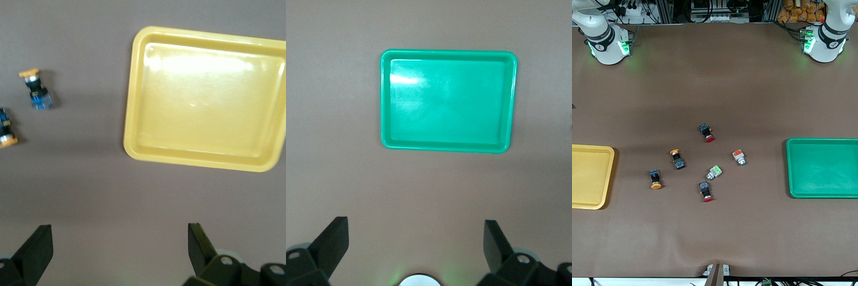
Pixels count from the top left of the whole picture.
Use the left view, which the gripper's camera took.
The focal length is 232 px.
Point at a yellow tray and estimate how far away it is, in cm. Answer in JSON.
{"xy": [211, 164], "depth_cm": 49.7}
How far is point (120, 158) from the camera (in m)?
0.522
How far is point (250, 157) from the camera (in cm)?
51.5
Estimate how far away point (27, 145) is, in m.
0.519
